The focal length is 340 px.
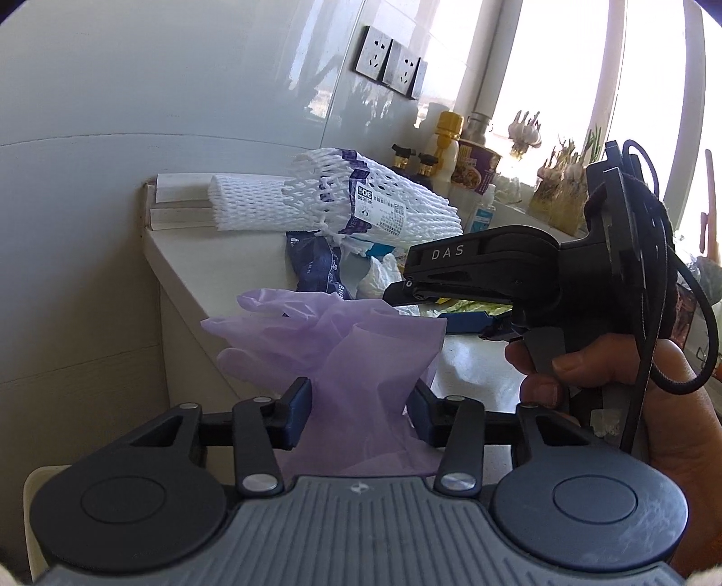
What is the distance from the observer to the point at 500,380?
0.801 ft

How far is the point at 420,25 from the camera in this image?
45.0cm

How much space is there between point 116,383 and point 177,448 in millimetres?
446

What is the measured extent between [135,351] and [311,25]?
511 millimetres

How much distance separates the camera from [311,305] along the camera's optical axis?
0.188 meters

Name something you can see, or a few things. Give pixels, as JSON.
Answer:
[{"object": "thin purple bag", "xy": [343, 343]}]

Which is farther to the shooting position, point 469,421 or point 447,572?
point 469,421

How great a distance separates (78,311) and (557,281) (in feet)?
1.523

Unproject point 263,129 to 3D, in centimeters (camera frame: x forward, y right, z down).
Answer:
(38.9, -12.3, -23.3)

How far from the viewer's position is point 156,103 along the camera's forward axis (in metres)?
0.271

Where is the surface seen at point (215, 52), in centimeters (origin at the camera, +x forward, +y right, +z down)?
(28.1, -16.4, -29.4)

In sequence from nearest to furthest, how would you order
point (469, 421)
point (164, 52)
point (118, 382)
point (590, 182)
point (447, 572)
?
point (447, 572), point (469, 421), point (590, 182), point (164, 52), point (118, 382)

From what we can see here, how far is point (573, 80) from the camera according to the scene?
0.540 meters

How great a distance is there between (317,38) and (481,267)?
0.424m

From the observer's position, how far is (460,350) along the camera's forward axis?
269mm

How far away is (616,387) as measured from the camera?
0.116 meters

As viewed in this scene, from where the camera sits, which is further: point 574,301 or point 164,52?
point 164,52

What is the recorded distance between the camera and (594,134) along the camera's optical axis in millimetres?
465
